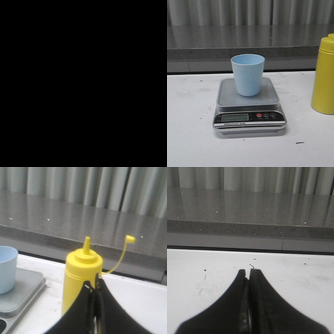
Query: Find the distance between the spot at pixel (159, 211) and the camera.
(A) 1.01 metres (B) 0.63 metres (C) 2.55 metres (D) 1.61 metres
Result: (A) 1.01 metres
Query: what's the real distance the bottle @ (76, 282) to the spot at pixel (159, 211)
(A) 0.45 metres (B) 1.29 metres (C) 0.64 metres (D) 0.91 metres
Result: (D) 0.91 metres
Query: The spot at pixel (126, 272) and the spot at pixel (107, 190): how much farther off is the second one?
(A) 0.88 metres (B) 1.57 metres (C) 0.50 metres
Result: (C) 0.50 metres
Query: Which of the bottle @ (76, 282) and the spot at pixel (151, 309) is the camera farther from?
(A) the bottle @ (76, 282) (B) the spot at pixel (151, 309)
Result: (B) the spot at pixel (151, 309)
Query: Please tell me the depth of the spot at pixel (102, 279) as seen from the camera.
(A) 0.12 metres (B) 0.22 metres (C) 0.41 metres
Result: (A) 0.12 metres
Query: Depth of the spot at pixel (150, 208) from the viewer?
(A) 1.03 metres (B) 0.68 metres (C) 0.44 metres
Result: (A) 1.03 metres
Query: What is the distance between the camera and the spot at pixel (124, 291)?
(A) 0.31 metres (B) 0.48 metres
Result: (B) 0.48 metres
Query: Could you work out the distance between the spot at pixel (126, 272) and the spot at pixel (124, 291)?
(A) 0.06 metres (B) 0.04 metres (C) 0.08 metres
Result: (C) 0.08 metres
